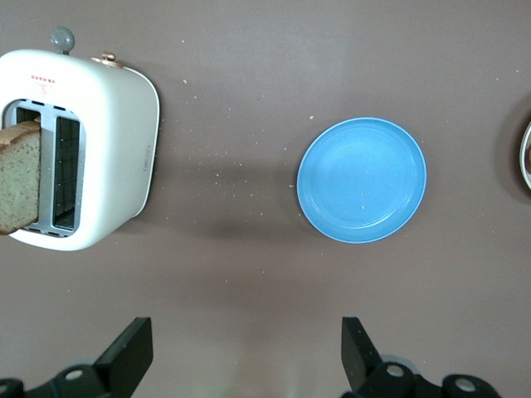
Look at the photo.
Which side of the toaster is its far side from the gripper, right or left, as the camera sees it?
a. right
b. left
-> b.
Where should a robot be, right or left of the blue plate at pixel (x=362, y=177), to pull it away from the side edge of the picture it's nearest?
a. left
b. right
-> a.
